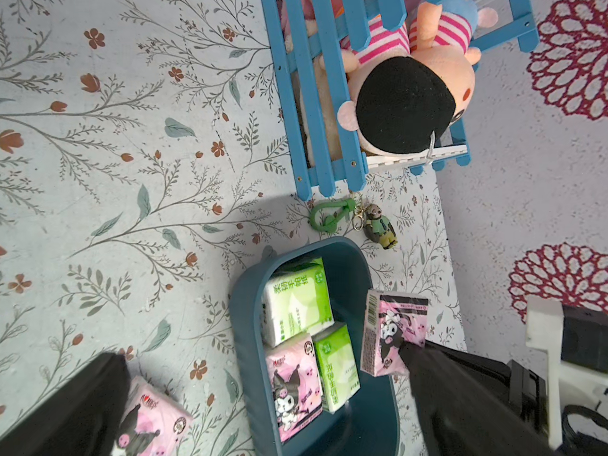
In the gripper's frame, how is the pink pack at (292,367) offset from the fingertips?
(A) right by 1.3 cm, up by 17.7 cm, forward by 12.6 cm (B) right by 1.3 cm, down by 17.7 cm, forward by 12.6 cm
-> B
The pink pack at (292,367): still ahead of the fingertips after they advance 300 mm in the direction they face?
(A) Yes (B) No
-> B
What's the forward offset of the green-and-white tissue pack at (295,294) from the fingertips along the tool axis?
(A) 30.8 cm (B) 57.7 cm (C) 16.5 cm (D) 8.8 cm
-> C
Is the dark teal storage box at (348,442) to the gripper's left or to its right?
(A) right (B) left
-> A
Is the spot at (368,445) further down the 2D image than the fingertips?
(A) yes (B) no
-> A
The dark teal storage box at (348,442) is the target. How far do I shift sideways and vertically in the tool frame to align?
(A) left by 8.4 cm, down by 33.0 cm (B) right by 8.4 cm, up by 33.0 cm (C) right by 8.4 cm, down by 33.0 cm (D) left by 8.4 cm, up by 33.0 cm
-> C
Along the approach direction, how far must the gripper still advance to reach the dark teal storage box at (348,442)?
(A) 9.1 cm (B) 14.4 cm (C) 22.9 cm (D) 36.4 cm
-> B
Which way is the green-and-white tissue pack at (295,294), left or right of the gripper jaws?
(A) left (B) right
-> B
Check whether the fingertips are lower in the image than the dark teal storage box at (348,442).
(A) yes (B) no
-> B
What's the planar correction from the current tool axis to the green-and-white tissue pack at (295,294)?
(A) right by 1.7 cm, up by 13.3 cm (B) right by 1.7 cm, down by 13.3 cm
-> B
